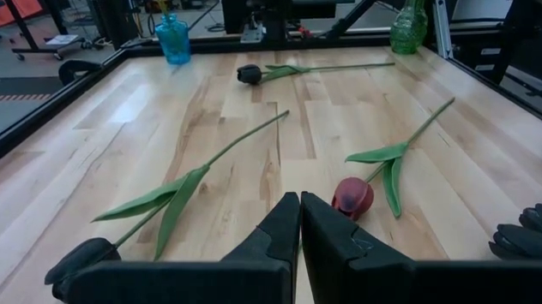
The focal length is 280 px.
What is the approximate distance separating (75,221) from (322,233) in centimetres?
28.7

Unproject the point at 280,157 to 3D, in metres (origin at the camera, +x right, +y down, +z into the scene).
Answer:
(0.012, 0.006, 0.338)

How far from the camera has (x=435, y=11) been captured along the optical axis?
618mm

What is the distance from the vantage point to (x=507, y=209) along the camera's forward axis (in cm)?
25.7

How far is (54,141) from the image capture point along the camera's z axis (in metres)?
0.39

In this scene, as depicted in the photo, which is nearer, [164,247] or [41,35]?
[164,247]

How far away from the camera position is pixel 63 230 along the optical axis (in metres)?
0.26

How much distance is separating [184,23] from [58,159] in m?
0.40

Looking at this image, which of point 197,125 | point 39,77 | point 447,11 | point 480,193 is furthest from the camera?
point 39,77

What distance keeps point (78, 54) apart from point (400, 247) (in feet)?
14.15

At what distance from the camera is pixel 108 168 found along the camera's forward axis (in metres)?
0.34

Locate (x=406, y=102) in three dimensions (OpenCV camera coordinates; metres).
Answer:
(0.218, -0.080, 0.442)

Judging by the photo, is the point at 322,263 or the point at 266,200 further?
the point at 266,200

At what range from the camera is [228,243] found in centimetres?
24.1

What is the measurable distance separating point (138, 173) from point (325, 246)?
0.31 metres

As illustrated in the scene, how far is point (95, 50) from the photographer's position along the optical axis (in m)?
3.53

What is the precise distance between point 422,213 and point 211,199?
206mm

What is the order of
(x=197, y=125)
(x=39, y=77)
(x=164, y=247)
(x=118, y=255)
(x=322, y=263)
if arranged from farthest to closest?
(x=39, y=77)
(x=197, y=125)
(x=164, y=247)
(x=118, y=255)
(x=322, y=263)

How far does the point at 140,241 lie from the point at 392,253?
0.24 metres

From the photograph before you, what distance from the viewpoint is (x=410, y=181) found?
0.961 feet

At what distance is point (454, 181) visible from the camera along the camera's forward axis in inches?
11.41

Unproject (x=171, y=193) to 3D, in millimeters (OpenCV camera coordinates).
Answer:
(-94, 39, 261)

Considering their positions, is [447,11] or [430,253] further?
[447,11]
